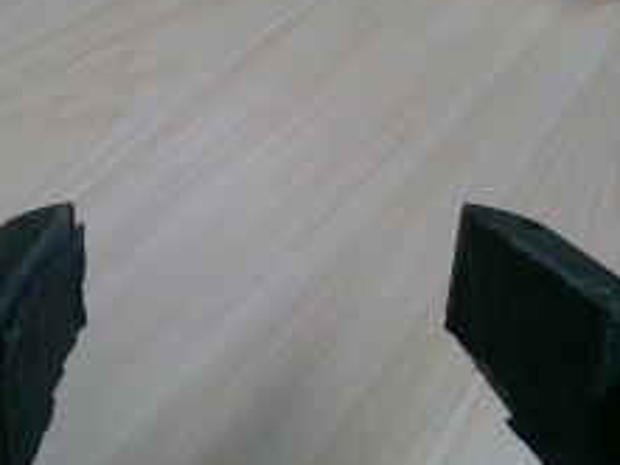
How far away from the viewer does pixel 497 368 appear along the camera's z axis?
97 mm

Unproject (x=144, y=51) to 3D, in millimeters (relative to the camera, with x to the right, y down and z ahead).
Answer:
(-69, -76, 244)

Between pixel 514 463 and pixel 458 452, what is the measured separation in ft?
0.051

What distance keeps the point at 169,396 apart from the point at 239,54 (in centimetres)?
15.0

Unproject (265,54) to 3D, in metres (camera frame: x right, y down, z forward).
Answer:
(-0.020, -0.076, 0.258)

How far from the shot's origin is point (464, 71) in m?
0.277

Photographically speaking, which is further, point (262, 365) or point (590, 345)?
point (262, 365)

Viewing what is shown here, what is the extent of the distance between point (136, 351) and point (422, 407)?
0.083 m

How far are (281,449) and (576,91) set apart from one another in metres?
0.208

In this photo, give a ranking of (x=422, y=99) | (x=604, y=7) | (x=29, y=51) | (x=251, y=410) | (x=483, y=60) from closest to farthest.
1. (x=251, y=410)
2. (x=29, y=51)
3. (x=422, y=99)
4. (x=483, y=60)
5. (x=604, y=7)

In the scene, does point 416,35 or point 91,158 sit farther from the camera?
point 416,35

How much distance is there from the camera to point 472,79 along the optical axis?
27.5 cm

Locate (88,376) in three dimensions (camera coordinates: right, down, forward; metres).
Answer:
(-0.062, 0.040, 0.164)

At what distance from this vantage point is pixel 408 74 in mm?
268

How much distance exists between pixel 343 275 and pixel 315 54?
4.34 inches

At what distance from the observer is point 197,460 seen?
159 mm

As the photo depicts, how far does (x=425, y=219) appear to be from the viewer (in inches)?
8.78

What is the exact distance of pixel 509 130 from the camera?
0.260 metres

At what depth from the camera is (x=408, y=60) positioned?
0.899 ft

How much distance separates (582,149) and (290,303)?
145 mm

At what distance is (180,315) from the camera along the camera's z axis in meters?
0.181

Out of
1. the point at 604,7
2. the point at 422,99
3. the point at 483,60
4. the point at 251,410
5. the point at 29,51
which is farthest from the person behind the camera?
the point at 604,7

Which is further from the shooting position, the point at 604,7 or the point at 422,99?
the point at 604,7
